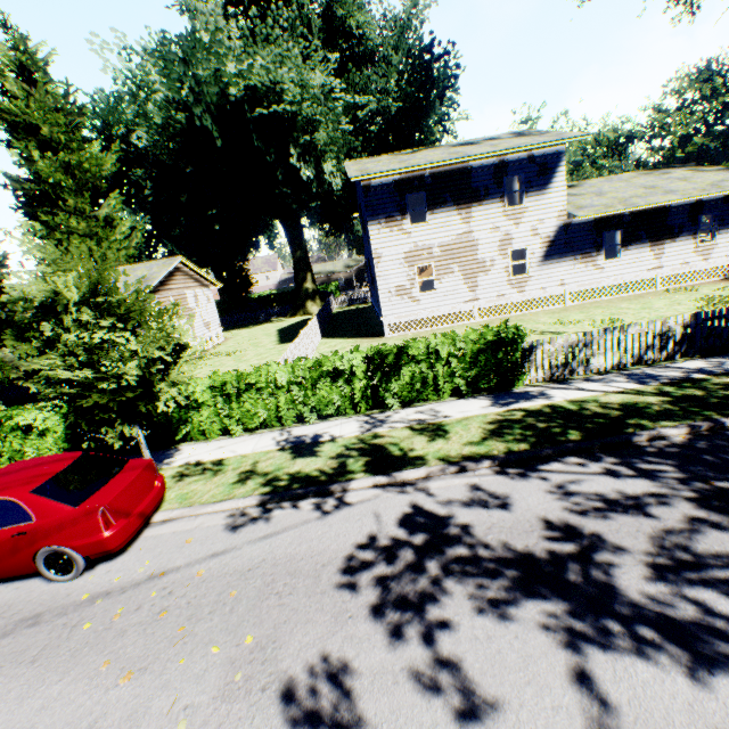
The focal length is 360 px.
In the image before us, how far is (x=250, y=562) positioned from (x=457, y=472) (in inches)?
154

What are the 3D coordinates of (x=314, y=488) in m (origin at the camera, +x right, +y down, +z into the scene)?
(-0.96, 2.40, 7.07)

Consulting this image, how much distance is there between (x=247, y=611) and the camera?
188 inches

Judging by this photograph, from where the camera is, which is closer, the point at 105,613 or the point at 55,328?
the point at 105,613

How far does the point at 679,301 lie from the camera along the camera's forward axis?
16938 millimetres

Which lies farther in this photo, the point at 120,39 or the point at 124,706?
the point at 120,39

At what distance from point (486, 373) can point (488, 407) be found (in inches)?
42.1

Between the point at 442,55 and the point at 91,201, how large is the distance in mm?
26714

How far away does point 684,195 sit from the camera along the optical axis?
17906 millimetres

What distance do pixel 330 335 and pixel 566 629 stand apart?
844 inches

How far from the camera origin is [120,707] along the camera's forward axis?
12.8 ft

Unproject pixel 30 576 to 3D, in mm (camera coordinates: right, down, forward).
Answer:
(-5661, 3597, 6172)

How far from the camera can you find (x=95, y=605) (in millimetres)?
5316

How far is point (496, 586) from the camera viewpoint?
451 cm

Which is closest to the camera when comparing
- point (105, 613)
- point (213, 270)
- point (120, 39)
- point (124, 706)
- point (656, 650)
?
point (656, 650)

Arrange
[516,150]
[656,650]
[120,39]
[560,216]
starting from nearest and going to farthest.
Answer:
[656,650] < [516,150] < [560,216] < [120,39]

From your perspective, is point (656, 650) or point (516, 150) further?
point (516, 150)

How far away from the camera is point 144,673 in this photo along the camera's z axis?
4.20m

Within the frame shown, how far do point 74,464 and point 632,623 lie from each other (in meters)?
8.53

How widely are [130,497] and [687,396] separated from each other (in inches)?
449

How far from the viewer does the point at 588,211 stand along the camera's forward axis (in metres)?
18.1

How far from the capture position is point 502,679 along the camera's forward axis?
3.53m

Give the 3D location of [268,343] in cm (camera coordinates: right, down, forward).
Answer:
(-675, -148, 2558)
